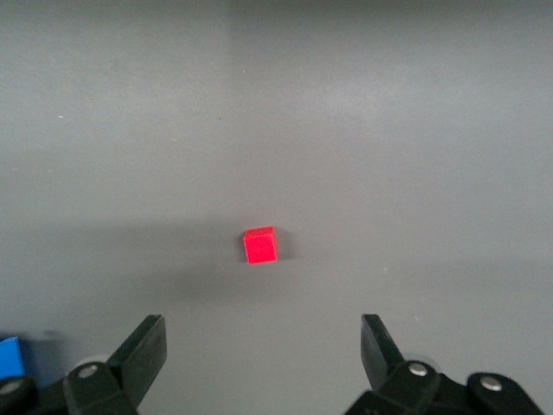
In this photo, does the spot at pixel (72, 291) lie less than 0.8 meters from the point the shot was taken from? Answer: Yes.
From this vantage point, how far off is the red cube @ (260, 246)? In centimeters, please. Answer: About 40.8 centimeters.
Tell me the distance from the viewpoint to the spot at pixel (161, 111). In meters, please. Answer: About 0.407 meters.
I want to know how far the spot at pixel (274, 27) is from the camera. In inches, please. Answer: About 15.3 inches.
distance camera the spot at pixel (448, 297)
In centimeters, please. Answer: About 45.4 centimeters.
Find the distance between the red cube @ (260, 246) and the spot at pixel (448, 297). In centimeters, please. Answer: About 26.9 centimeters.
